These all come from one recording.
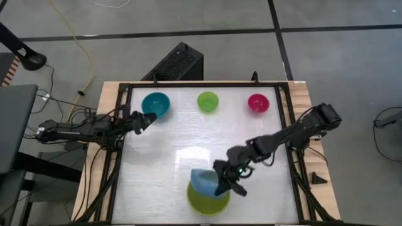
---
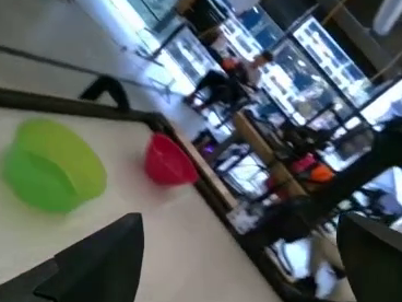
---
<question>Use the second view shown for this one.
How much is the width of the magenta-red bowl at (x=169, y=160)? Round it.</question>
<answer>10 centimeters</answer>
